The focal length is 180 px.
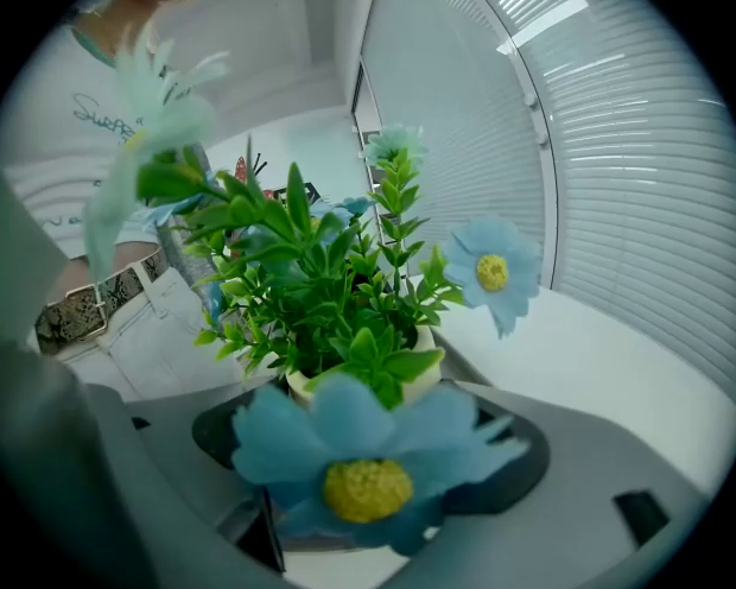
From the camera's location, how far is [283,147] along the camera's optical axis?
5.574 ft

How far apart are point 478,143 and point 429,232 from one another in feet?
1.832

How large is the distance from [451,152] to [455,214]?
25.5cm

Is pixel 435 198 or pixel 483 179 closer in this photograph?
pixel 483 179

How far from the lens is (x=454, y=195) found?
65.7cm

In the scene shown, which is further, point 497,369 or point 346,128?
point 346,128

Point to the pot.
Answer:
(425,347)

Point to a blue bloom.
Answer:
(365, 467)

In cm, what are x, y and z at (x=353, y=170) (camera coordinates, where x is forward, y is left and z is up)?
(191.2, 17.3, 150.1)

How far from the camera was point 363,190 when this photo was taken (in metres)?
2.020

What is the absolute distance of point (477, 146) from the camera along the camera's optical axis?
437 mm

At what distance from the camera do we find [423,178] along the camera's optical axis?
0.832m

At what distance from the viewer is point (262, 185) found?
1849 mm

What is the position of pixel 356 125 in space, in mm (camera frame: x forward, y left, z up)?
(1685, 124, 2044)

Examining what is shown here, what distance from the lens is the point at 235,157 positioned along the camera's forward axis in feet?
5.381

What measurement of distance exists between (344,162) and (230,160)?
1.521 metres

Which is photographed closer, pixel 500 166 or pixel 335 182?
pixel 500 166

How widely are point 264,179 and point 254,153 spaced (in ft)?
1.279

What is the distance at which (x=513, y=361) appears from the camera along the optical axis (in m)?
0.182
